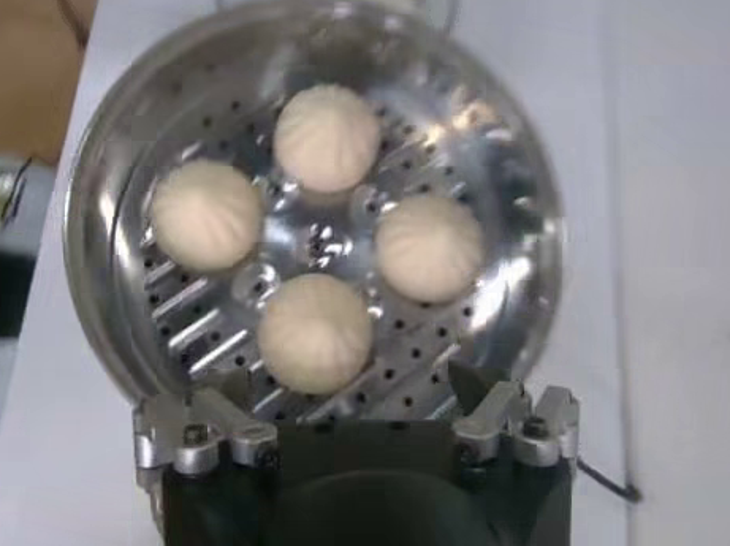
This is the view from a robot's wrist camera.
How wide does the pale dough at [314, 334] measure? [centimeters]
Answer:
~7 cm
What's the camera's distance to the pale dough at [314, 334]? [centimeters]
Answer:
~31 cm
